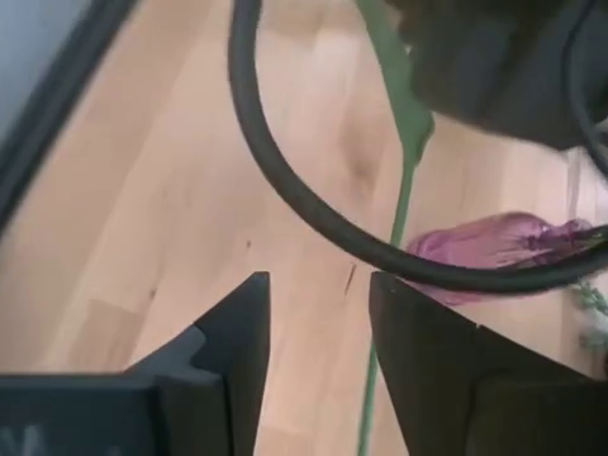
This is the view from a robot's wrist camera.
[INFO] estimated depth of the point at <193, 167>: 29.1 cm
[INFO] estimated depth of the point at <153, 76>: 29.4 cm
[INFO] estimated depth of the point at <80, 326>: 23.7 cm
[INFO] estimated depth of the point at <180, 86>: 30.2 cm
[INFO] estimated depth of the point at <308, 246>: 31.9 cm
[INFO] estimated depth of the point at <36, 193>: 24.2 cm
